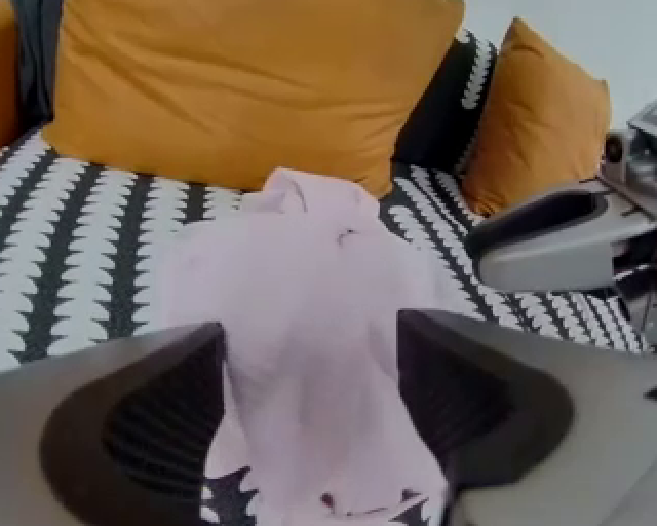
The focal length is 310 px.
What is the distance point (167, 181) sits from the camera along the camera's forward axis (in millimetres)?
327

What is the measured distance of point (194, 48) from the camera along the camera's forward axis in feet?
0.78

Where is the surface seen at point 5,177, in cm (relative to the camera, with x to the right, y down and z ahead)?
(-35.6, -6.9, 22.8)

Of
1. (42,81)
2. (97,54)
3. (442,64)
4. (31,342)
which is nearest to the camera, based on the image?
(31,342)

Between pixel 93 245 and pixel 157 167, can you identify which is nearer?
pixel 93 245

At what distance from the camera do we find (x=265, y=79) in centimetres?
27.9

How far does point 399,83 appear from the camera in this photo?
34.2 centimetres

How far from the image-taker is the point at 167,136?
29.3 centimetres

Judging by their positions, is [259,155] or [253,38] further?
[259,155]

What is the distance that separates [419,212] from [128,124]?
418 mm

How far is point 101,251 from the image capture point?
0.798ft

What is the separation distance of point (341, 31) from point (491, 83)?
0.39 m

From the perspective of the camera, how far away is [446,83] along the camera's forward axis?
1.628ft

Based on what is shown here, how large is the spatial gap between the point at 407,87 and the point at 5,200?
1.603ft

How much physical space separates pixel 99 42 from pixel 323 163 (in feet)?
0.96

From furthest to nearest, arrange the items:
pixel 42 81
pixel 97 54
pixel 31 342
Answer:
pixel 42 81, pixel 97 54, pixel 31 342

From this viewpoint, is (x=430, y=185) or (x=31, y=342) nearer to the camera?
(x=31, y=342)

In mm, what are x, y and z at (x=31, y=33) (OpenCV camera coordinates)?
(-390, -273, 220)

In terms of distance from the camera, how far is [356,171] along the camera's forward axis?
387 millimetres

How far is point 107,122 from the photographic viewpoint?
0.27 m

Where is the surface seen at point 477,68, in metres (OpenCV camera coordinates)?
(0.304, -0.359, 0.499)

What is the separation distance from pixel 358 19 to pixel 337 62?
0.06 metres

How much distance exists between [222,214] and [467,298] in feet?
1.03
